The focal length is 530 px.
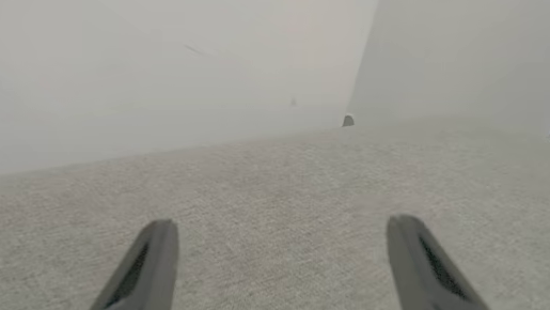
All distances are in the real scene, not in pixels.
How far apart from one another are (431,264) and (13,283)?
0.564ft

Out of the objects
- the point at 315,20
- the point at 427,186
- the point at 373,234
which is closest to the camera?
the point at 373,234

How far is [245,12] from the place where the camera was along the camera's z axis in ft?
1.726

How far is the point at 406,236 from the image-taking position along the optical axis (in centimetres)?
9.5

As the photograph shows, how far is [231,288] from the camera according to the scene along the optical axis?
0.714 feet

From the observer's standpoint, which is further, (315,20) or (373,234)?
(315,20)

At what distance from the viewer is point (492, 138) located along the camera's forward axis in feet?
1.577

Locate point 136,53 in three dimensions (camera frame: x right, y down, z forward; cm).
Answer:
(-12.2, -8.9, 46.6)

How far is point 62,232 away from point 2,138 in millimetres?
223

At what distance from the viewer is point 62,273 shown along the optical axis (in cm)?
21.3

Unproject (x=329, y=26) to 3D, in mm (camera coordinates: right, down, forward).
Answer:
(63, -151, 615)

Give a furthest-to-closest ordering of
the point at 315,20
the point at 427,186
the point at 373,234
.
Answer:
1. the point at 315,20
2. the point at 427,186
3. the point at 373,234

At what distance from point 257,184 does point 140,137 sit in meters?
0.236

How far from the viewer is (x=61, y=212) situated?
0.833ft

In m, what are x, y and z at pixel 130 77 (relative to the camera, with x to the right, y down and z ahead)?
(-0.129, -0.070, 0.475)

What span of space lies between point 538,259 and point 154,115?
1.164 feet

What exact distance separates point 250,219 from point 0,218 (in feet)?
0.380

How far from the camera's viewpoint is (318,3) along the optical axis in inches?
23.18

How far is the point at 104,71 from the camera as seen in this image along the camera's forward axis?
45.4 centimetres

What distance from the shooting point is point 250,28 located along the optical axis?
0.541m

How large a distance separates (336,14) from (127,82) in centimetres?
26.8
